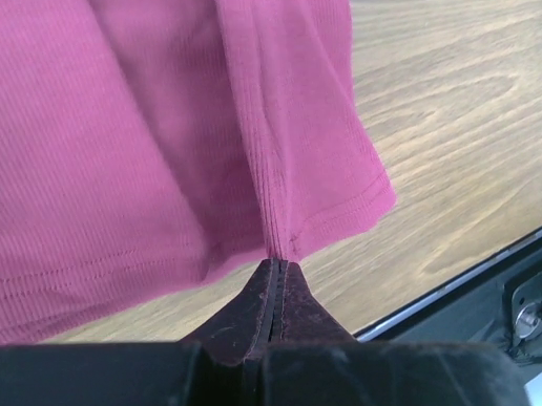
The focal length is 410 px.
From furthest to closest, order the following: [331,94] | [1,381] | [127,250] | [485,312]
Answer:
[485,312]
[331,94]
[127,250]
[1,381]

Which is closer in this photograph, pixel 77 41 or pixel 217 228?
pixel 77 41

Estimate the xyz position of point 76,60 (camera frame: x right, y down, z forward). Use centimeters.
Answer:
(-6.5, -4.7, 14.3)

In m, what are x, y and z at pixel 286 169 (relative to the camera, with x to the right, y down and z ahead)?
(0.007, -0.014, 0.180)

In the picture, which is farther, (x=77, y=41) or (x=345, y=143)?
(x=345, y=143)

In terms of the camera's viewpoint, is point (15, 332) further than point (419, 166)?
No

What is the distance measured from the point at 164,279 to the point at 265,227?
0.159 ft

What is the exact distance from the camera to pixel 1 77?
135 mm

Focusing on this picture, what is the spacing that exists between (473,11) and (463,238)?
0.13m

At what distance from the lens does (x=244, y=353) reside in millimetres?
70

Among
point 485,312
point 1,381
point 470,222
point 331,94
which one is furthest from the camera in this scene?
point 485,312

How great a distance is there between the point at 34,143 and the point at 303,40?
0.11 meters

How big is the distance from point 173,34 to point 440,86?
0.463 feet

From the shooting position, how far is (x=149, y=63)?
0.522 feet

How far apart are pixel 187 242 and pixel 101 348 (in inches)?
5.52

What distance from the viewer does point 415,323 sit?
262 millimetres

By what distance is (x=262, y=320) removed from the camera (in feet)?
0.29

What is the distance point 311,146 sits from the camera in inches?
7.42

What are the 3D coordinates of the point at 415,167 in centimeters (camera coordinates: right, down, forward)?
(8.1, -2.0, 22.6)

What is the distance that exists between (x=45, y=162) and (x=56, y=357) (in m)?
0.13

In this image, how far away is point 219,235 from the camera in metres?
0.18

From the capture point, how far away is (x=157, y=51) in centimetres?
15.9

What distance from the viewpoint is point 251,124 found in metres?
0.17
